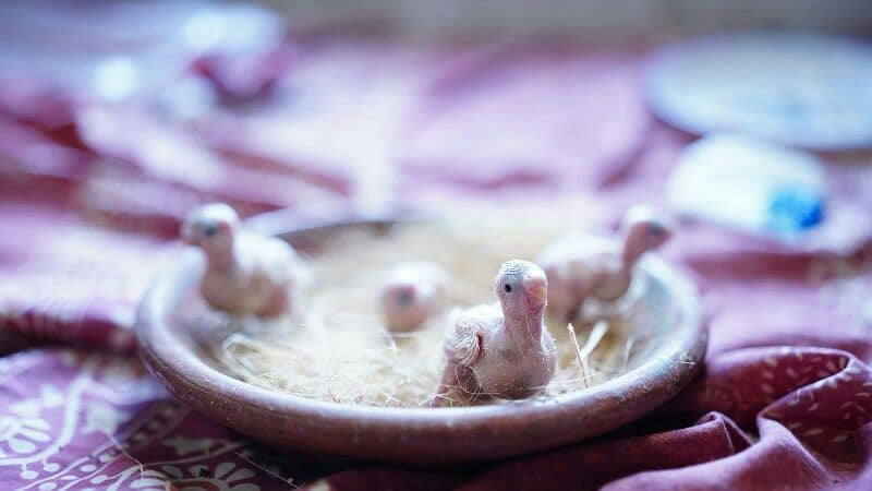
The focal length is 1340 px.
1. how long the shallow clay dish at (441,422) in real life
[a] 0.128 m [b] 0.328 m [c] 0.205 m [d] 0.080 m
[c]
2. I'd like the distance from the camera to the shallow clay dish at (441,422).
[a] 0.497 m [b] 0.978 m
[a]
